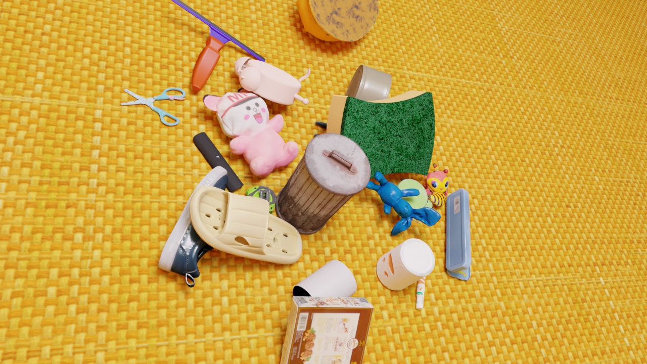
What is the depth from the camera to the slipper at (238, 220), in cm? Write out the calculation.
Edges: (189, 213), (302, 242)
True span parallel to the image plane ≈ 21.3 cm
Apparent span = √((302 - 189)² + (242 - 213)²) = 117 px
Focal length ≈ 460 px
Distance from the camera = focal length · true span / apparent span = 460 · 21.3 / 117 = 83.7 cm
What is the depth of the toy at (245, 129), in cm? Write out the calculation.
Edges: (226, 92), (272, 171)
True span parallel to the image plane ≈ 19.6 cm
Apparent span = √((272 - 226)² + (171 - 92)²) = 91 px
Distance from the camera = focal length · true span / apparent span = 460 · 19.6 / 91 = 99.1 cm
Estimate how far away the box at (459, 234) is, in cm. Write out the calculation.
Edges: (459, 189), (459, 279)
True span parallel to the image plane ≈ 21.3 cm
Apparent span = 279 - 189 = 90 px
Distance from the camera = focal length · true span / apparent span = 460 · 21.3 / 90 = 108.9 cm
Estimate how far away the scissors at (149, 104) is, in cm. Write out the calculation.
Edges: (121, 104), (177, 117)
True span parallel to the image plane ≈ 12.2 cm
Apparent span = √((177 - 121)² + (117 - 104)²) = 57 px
Distance from the camera = focal length · true span / apparent span = 460 · 12.2 / 57 = 98.5 cm
